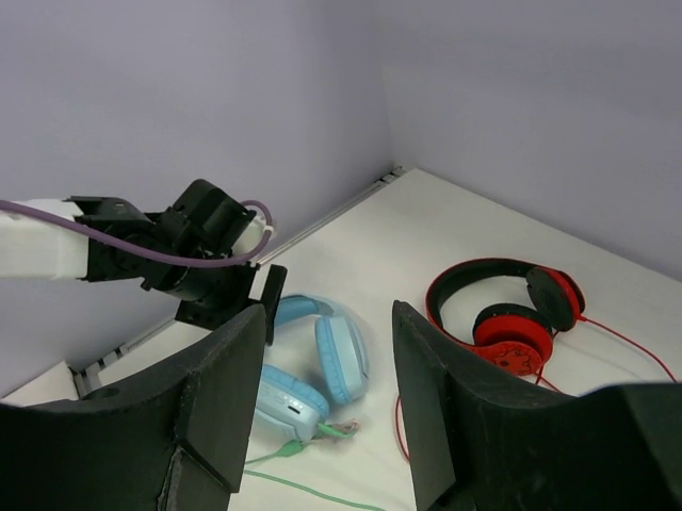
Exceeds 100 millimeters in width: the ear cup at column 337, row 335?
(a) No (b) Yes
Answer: a
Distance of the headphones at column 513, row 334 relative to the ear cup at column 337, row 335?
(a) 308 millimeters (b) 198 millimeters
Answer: b
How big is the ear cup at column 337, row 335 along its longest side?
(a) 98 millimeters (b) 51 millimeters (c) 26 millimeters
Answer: a
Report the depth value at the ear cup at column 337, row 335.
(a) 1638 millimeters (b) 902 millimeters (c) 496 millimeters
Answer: c
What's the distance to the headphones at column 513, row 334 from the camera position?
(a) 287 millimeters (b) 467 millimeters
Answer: b
